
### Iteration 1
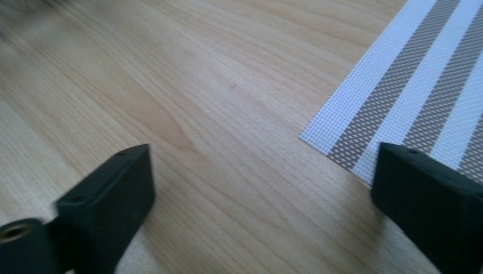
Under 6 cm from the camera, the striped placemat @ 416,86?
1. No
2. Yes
1.
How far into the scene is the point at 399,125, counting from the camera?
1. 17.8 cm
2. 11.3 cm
2.
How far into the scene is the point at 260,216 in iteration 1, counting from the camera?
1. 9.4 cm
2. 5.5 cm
1.
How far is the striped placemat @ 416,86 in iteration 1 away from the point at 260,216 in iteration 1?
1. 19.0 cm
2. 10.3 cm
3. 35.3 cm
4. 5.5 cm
2.

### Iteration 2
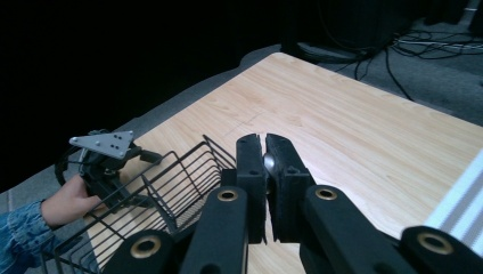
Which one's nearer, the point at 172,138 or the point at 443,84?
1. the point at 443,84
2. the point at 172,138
2.
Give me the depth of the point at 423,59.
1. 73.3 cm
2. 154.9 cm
2.
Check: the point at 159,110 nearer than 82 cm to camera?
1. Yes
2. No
2.
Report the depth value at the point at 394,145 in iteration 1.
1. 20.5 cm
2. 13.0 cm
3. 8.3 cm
3.

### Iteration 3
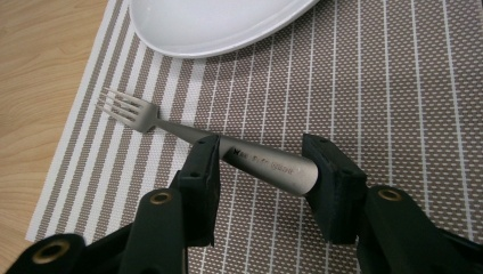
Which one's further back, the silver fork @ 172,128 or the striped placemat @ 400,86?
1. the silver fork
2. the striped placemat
1.

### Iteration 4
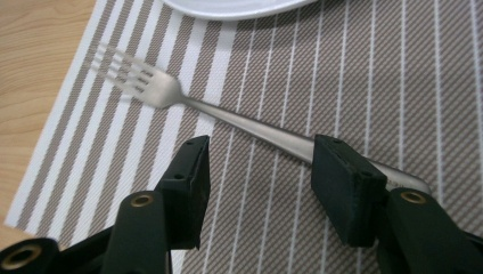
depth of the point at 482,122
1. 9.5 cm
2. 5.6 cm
1.
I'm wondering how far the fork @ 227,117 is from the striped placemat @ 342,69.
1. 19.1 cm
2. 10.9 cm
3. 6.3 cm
3.
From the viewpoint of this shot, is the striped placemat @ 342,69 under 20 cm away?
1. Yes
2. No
1.

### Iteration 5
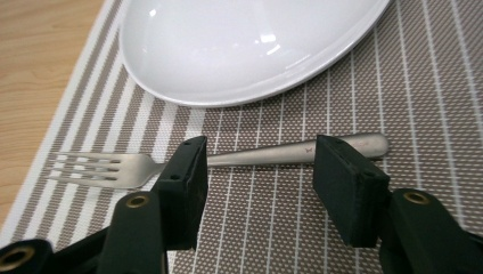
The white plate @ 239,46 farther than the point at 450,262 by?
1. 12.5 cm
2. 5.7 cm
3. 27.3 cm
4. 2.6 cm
1.
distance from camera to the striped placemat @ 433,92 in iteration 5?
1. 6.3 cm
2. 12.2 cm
2.
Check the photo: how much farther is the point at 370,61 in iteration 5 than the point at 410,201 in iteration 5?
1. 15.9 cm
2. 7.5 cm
2.
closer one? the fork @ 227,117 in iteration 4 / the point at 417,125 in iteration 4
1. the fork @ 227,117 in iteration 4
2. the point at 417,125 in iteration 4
2.
